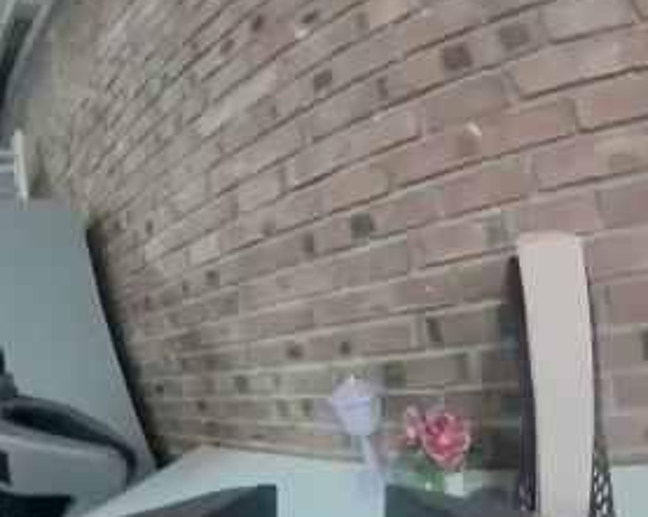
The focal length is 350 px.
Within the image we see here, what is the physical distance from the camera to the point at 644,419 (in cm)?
33.1

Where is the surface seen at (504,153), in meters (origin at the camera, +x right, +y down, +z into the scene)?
(0.225, -0.138, 0.419)

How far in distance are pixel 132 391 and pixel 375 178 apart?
1.03m

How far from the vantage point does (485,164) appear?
1.427 feet

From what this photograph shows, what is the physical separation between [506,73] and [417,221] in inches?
8.89

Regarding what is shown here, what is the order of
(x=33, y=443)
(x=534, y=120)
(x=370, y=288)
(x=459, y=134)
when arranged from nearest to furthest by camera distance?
(x=33, y=443), (x=534, y=120), (x=459, y=134), (x=370, y=288)

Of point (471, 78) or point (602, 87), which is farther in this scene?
point (471, 78)

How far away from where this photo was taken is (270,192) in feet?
2.04

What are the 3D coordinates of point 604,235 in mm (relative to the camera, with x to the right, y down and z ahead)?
(334, -39, 360)

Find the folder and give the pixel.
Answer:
[550, 356]

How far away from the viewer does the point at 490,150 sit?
0.43 metres

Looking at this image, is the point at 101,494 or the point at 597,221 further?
the point at 597,221

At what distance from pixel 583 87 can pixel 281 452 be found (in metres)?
0.81

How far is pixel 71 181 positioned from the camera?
1090 millimetres

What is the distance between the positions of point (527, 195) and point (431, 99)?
0.18 m

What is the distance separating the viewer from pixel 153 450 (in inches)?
39.89

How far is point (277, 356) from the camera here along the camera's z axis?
654mm

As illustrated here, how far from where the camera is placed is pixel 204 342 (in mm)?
771
